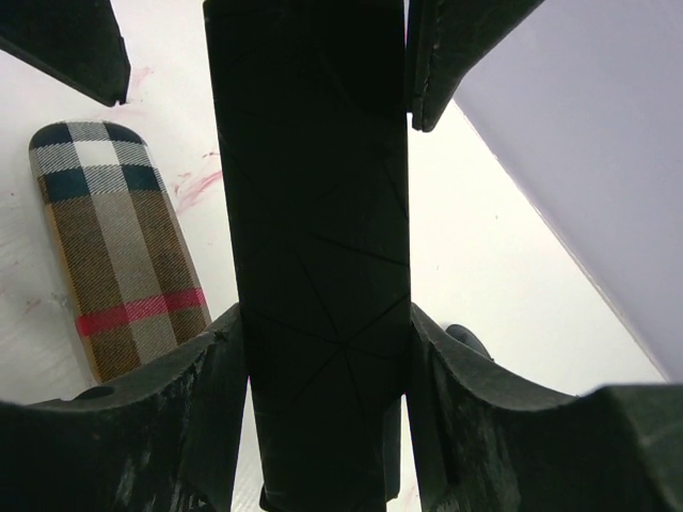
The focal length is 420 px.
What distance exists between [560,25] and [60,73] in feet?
1.851

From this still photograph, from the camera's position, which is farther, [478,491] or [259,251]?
[259,251]

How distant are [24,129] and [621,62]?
58.7 centimetres

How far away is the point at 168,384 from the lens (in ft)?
0.259

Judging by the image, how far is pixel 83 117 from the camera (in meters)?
0.263

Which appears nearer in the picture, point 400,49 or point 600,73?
point 400,49

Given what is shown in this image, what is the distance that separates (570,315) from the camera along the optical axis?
1.792ft

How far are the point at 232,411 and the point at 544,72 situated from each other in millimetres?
578

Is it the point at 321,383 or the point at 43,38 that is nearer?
the point at 43,38

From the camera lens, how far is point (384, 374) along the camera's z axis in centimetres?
12.2

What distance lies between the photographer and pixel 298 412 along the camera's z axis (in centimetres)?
12.6

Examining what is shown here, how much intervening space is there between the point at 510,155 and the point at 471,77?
4.94 inches

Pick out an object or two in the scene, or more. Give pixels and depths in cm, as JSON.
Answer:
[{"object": "black case", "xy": [310, 160], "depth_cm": 10.7}]

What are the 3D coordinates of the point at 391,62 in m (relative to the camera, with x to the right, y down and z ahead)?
(0.011, -0.047, 0.099)

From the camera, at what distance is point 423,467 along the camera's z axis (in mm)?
108

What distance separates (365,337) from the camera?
4.69 inches

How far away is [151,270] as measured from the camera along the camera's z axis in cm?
21.2

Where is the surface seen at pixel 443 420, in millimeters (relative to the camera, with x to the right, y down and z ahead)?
(20, 33, 86)
